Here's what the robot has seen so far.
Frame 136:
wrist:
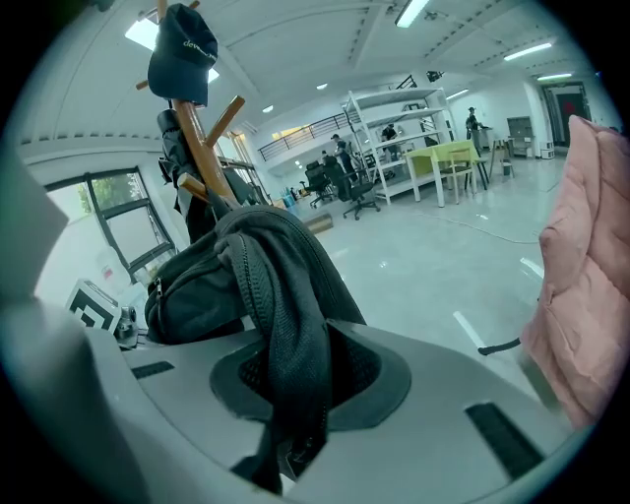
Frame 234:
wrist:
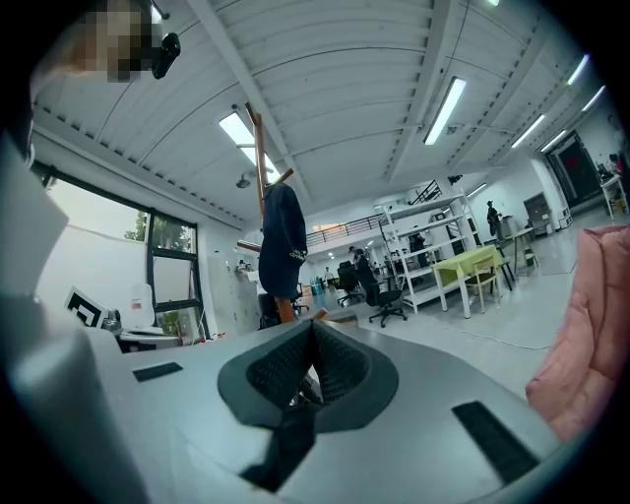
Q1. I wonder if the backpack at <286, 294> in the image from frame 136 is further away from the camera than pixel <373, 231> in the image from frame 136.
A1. no

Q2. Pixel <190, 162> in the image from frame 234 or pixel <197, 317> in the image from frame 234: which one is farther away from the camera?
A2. pixel <197, 317> in the image from frame 234

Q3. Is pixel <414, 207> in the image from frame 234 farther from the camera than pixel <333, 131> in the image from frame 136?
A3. no

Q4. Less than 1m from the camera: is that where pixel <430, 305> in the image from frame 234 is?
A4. no

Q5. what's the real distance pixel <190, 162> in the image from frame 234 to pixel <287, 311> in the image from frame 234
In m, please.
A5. 2.43m

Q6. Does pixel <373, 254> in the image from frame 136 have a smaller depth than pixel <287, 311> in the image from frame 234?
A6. no

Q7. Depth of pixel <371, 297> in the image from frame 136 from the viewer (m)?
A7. 0.98m

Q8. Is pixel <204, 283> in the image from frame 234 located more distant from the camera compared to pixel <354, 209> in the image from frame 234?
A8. no

